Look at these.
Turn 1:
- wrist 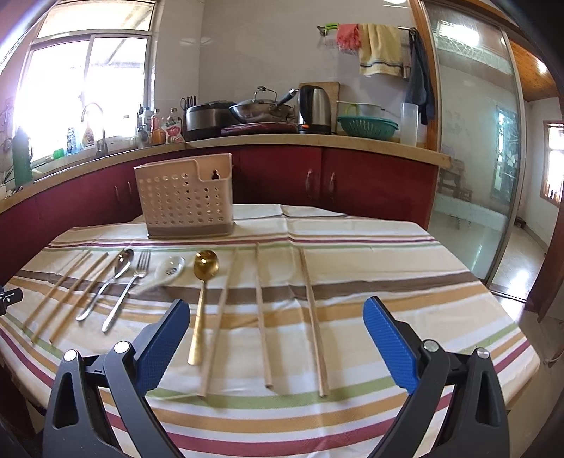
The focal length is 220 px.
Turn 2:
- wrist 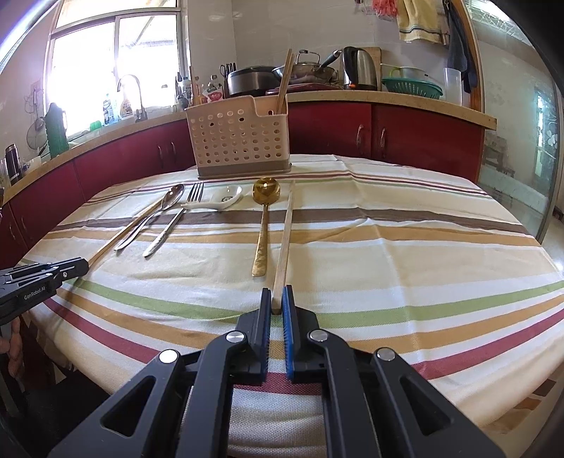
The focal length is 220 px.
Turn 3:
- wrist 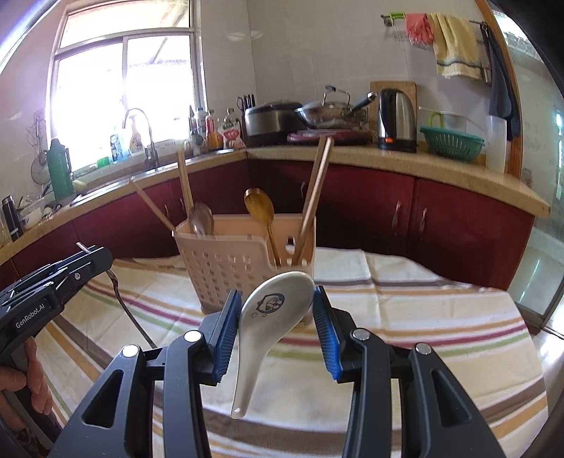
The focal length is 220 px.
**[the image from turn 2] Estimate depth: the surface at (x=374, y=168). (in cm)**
approximately 37.1 centimetres

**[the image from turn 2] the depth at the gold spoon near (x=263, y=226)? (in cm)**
approximately 21.4 centimetres

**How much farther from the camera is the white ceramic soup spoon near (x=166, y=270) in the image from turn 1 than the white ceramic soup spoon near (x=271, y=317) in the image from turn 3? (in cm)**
16.9 centimetres

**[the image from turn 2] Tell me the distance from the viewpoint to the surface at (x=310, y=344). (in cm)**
approximately 7.1 centimetres

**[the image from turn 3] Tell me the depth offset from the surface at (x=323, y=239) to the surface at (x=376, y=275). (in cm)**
approximately -39.8 centimetres

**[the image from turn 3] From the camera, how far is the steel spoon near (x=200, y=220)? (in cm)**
approximately 28.9 centimetres

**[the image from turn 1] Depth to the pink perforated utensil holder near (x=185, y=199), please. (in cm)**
approximately 35.1 centimetres

